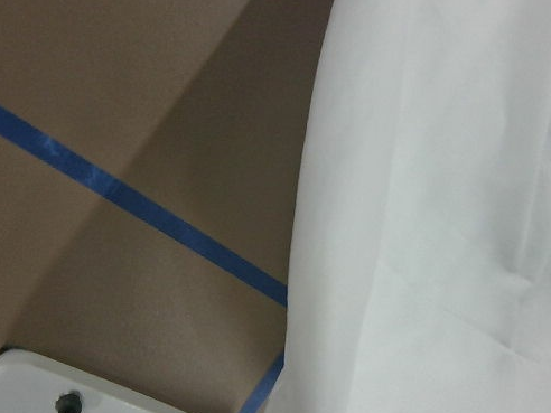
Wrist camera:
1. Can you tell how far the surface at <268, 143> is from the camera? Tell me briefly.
The surface at <268, 143> has a depth from the camera of 262 mm.
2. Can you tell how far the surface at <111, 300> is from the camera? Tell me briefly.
The surface at <111, 300> has a depth from the camera of 249 mm.
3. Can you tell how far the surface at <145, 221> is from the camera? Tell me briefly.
The surface at <145, 221> has a depth from the camera of 247 mm.
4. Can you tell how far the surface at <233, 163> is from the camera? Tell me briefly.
The surface at <233, 163> has a depth from the camera of 258 mm.
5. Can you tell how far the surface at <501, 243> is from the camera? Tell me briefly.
The surface at <501, 243> has a depth from the camera of 319 mm.
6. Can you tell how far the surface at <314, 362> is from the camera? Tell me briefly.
The surface at <314, 362> has a depth from the camera of 176 mm.
